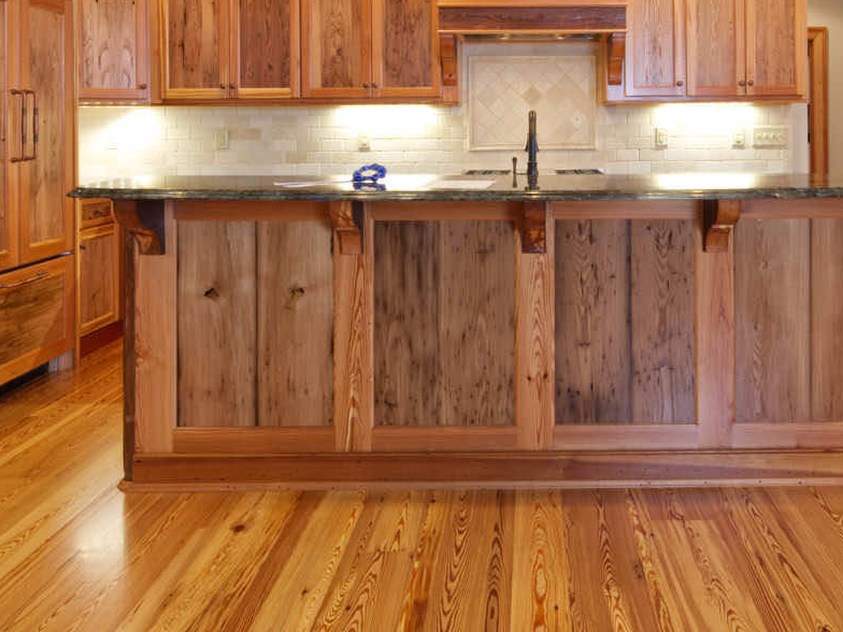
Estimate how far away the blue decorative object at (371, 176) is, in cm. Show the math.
Endpoints: (351, 175), (386, 175)
Actual size ≈ 11.7 cm
Apparent size = 386 − 351 = 35 px
Focal length ≈ 920 px
Distance = focal length × actual size ÷ apparent size = 920 × 11.7 ÷ 35 = 307.5 cm
